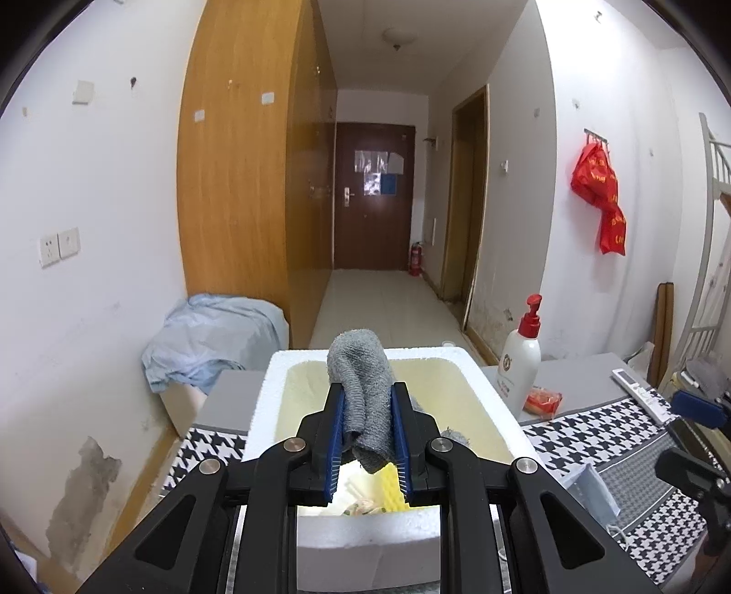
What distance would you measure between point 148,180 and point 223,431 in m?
1.160

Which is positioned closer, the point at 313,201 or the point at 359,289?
the point at 313,201

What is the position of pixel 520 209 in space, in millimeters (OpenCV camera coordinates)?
(890, -629, 1377)

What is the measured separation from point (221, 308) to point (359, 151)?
297.8cm

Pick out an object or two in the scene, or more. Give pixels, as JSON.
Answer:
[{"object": "red bag", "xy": [600, 194]}]

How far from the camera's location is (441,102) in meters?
2.452

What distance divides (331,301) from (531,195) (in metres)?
2.041

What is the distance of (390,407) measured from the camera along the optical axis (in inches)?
4.40

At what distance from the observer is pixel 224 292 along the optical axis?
1.310m

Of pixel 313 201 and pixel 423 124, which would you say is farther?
pixel 423 124

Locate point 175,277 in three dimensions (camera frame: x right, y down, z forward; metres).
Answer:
(-0.966, -0.201, 1.162)

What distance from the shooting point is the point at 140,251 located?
0.863 m

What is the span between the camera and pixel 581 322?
133.3 cm

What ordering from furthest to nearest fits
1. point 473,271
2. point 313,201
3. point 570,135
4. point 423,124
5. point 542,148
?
point 423,124, point 473,271, point 313,201, point 542,148, point 570,135

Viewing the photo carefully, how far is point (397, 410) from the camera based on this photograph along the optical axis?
3.95 inches

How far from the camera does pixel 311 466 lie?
0.244ft

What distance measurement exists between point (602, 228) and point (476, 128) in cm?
157.2

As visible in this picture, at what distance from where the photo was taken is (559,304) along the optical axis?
4.198 ft
